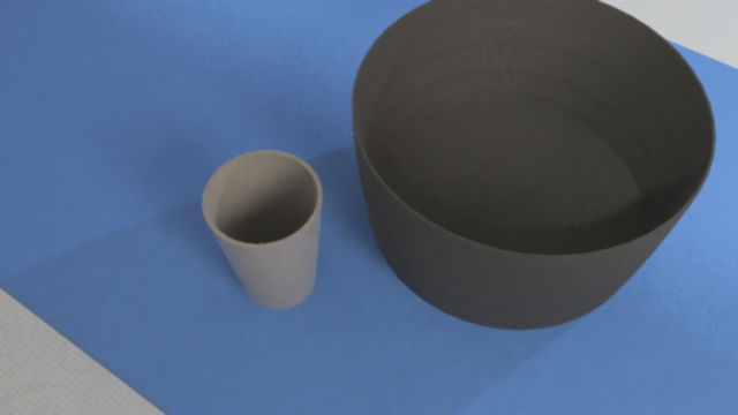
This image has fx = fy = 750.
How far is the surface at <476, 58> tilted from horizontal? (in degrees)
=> 84
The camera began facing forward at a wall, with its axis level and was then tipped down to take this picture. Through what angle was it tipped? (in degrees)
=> 56
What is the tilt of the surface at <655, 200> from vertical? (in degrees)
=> 7
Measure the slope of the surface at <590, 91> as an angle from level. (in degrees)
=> 84
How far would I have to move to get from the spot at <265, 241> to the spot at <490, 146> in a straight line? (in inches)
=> 8
